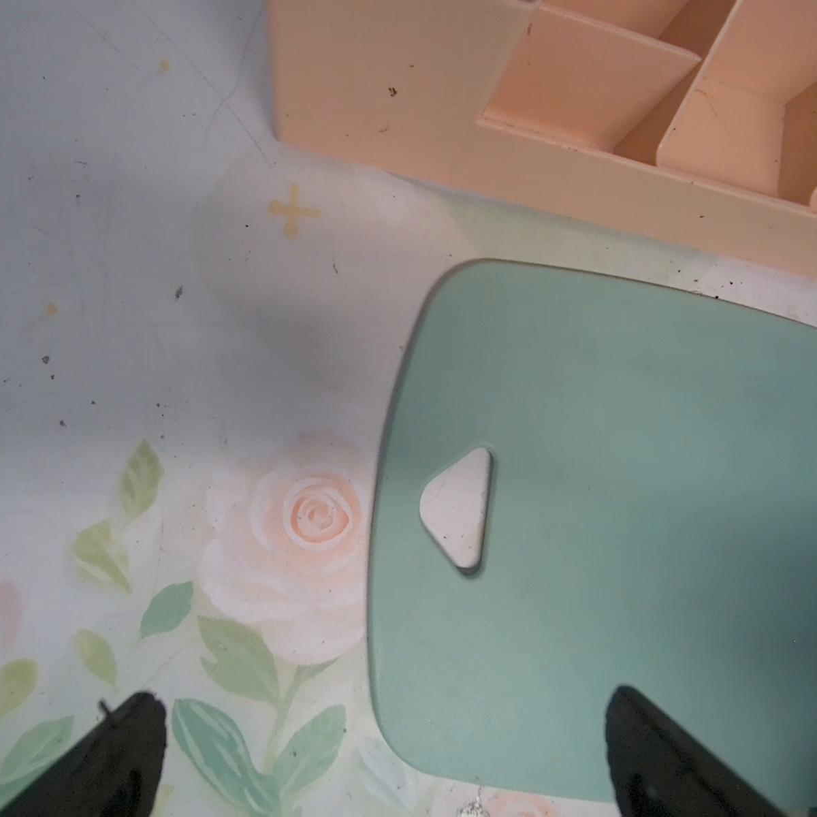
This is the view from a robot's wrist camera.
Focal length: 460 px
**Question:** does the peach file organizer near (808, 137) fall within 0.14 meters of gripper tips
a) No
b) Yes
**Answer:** a)

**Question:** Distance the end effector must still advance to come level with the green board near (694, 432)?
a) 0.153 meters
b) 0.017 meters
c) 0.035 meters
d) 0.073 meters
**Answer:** a)

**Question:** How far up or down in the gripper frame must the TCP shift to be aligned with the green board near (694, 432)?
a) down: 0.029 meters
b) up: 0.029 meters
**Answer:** a)

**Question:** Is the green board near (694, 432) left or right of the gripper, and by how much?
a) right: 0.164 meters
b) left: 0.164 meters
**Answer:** a)

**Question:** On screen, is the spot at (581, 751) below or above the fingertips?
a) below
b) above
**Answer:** a)

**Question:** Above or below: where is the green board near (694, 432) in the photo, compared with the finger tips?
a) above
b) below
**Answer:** a)

